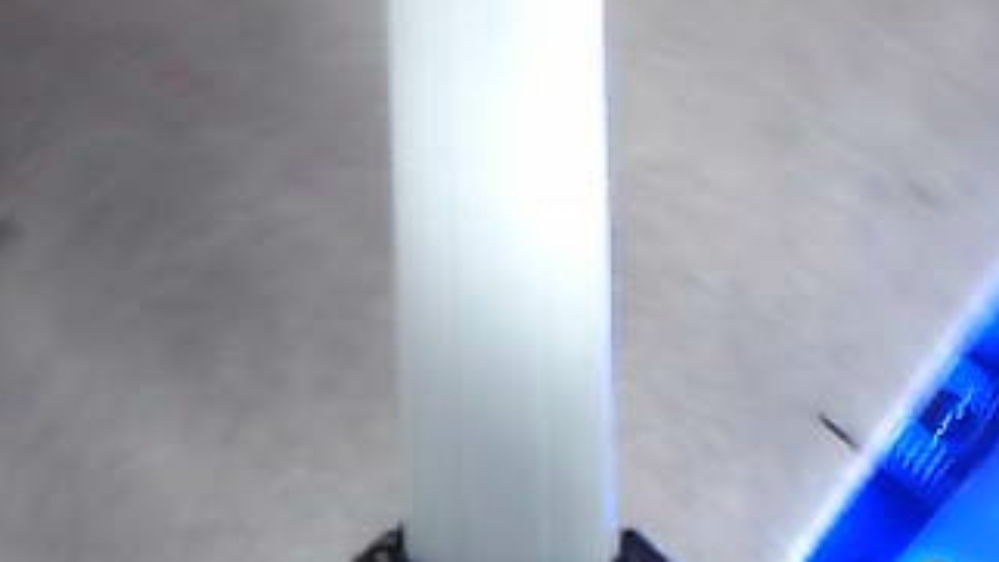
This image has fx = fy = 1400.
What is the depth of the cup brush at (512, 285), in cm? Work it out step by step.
Actual size ≈ 1.8 cm
Opposite edges: (399, 289), (610, 283)
Size in pixels = √((610 - 399)² + (289 - 283)²) = 211 px
Distance = focal length × actual size / size in pixels = 1400 × 1.8 / 211 = 11.9 cm
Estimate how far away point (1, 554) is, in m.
0.258
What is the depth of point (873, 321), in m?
0.263
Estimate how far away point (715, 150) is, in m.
0.265
